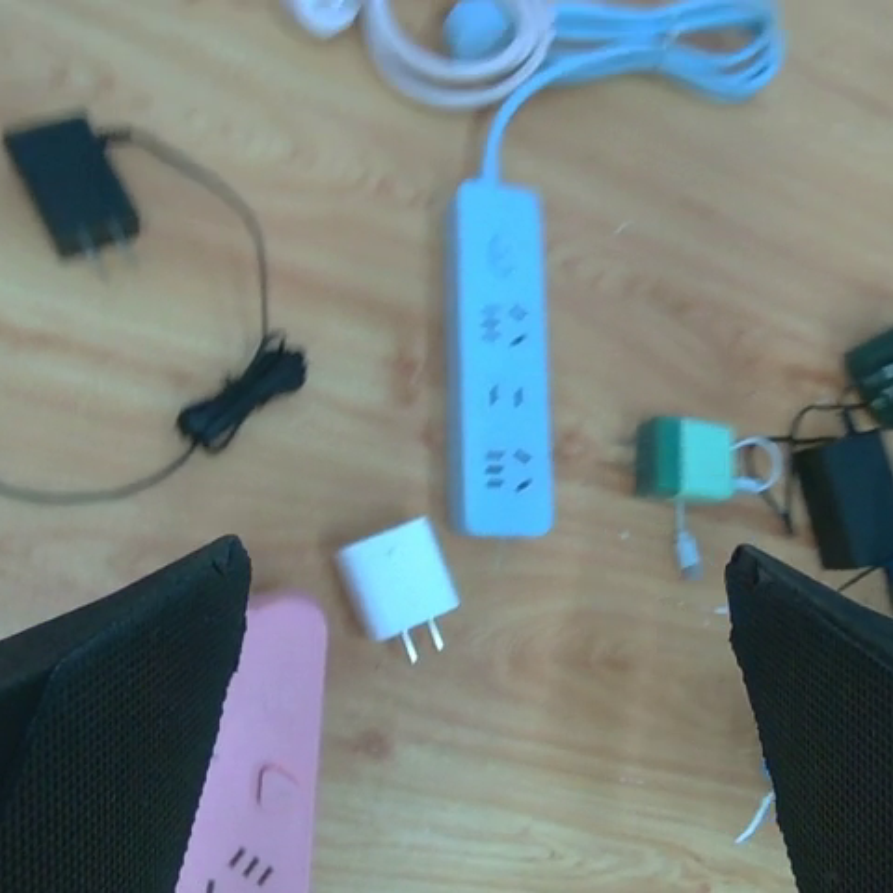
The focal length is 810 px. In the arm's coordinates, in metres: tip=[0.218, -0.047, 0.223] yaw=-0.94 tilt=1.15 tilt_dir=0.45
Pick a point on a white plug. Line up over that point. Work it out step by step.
White plug: pixel (393, 562)
Spot straight below the gripper: (318, 602)
Gap right in the picture ≈ 0.034 m
Gap up in the picture ≈ 0.020 m
Picture right, in the arm's axes = (cos(yaw), sin(yaw)) = (cos(-0.94), sin(-0.94)) = (0.590, -0.808)
Picture up, in the arm's axes = (-sin(yaw), cos(yaw)) = (0.808, 0.590)
Move = gap right × picture right + gap up × picture up = 0.034 × (0.590, -0.808) + 0.020 × (0.808, 0.590) = (0.036, -0.016) m
New position = tip + move = (0.218, -0.047) + (0.036, -0.016) = (0.254, -0.063) m
Distance to move = √(0.036² + (-0.016)²) = 0.039 m
Lined up before the move (within 0.02 m)? 0.039 ≥ 0.02, so no
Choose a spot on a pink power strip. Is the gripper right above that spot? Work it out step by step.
Pink power strip: pixel (250, 841)
Spot straight below the gripper: (318, 602)
Gap right in the picture ≈ -0.016 m
Gap up in the picture ≈ -0.086 m
Picture right, in the arm's axes = (cos(yaw), sin(yaw)) = (cos(-0.94), sin(-0.94)) = (0.590, -0.808)
Picture up, in the arm's axes = (-sin(yaw), cos(yaw)) = (0.808, 0.590)
Move = gap right × picture right + gap up × picture up = -0.016 × (0.590, -0.808) + (-0.086) × (0.808, 0.590) = (-0.079, -0.038) m
New position = tip + move = (0.218, -0.047) + (-0.079, -0.038) = (0.139, -0.085) m
Distance to move = √((-0.079)² + (-0.038)²) = 0.088 m
Lined up (within 0.02 m)? 0.088 ≥ 0.02, so no
